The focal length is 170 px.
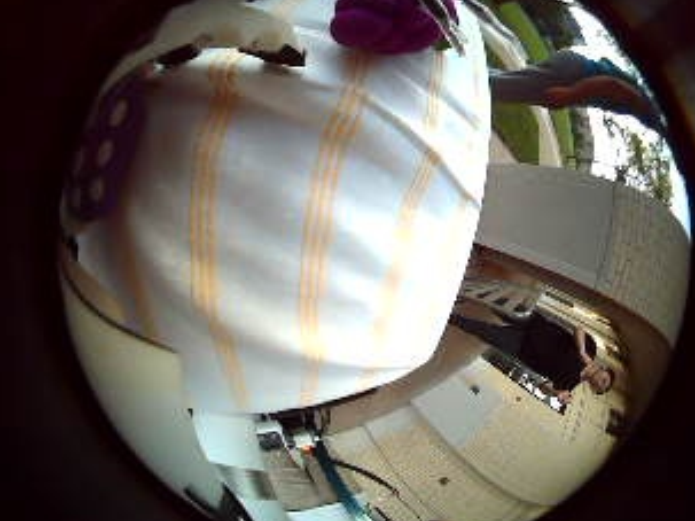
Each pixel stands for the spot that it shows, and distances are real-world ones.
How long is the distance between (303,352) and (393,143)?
6.28 inches

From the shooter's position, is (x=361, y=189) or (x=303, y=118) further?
(x=361, y=189)

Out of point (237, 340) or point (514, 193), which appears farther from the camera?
point (514, 193)

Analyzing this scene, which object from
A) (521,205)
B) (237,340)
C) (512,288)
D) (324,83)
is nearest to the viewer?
(324,83)

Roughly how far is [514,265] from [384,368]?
5.692ft

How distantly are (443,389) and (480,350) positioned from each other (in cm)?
111.6

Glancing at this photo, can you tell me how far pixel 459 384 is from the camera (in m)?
2.558

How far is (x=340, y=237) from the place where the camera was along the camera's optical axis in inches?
4.04

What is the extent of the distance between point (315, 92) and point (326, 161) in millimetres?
40

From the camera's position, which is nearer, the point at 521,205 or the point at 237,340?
the point at 237,340

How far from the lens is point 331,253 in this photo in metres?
0.104

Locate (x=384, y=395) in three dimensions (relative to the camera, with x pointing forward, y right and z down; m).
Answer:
(1.844, 0.399, 1.728)

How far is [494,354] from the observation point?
3055 millimetres

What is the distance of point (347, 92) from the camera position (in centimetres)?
7.0

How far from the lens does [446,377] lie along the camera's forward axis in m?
2.600

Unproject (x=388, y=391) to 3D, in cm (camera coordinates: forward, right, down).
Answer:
(183.9, 45.5, 165.2)

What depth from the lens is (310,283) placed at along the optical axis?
10.6 centimetres

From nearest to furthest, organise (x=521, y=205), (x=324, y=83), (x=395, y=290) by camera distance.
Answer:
1. (x=324, y=83)
2. (x=395, y=290)
3. (x=521, y=205)

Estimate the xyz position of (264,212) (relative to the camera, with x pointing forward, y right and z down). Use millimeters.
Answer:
(82, -43, -23)

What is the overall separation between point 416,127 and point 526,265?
172.9cm

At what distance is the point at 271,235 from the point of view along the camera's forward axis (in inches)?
3.45

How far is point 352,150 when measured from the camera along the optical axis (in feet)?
0.280

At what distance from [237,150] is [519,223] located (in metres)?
1.676
